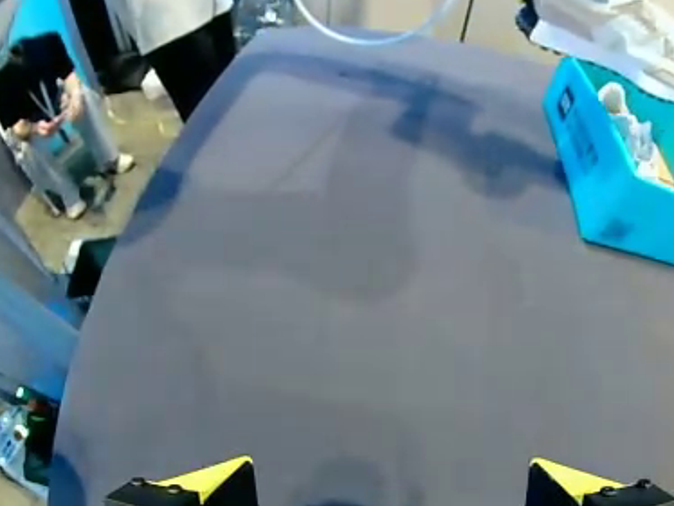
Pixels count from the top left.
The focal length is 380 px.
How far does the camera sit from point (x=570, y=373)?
Looks like 348 millimetres.

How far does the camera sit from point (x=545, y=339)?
Looks like 373 millimetres.

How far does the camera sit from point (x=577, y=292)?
Looks like 406 millimetres.

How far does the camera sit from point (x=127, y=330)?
Looks like 401 millimetres.

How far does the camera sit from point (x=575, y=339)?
Looks like 371 millimetres.

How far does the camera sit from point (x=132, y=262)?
Looks like 456 millimetres.

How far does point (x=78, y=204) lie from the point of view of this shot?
1561 millimetres or so.

